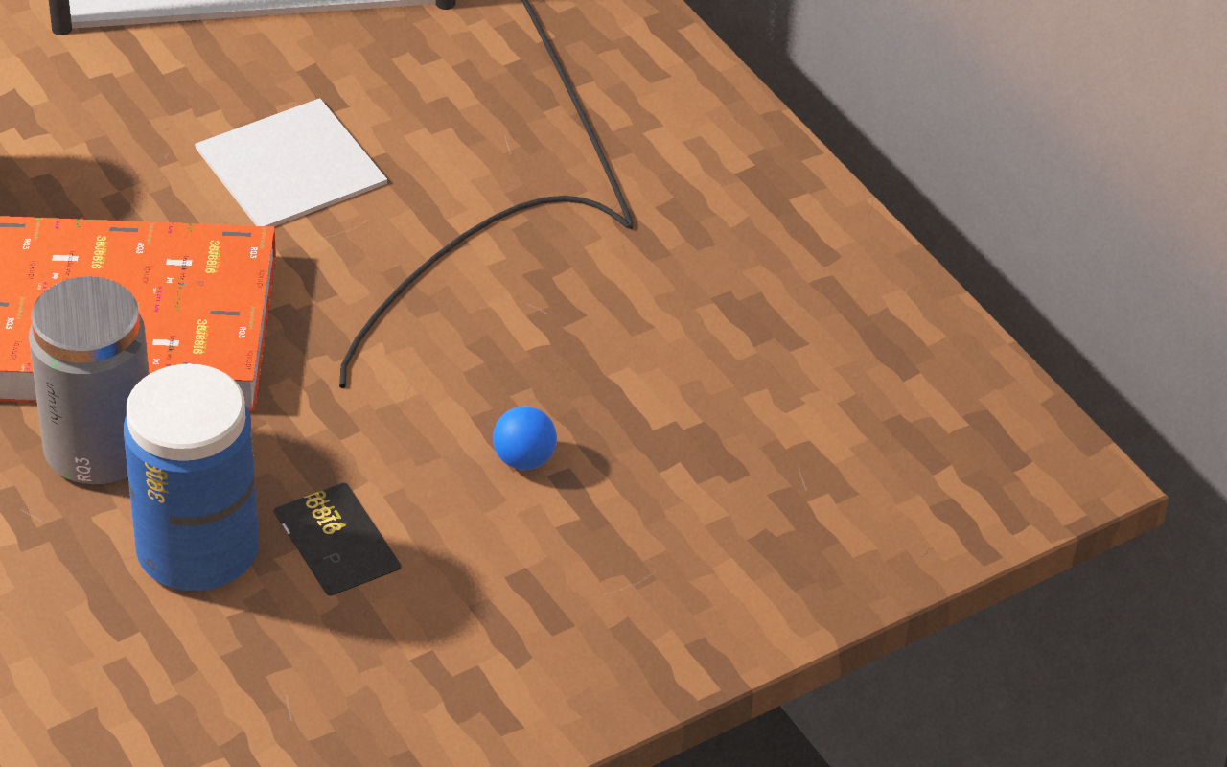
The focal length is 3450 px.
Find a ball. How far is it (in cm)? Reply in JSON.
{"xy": [524, 438], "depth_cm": 228.3}
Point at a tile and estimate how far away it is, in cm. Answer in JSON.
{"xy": [290, 164], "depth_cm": 251.4}
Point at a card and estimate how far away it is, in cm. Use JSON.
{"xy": [337, 539], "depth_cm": 226.4}
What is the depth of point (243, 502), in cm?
219.1
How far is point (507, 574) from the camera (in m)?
2.247
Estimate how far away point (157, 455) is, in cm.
214.1
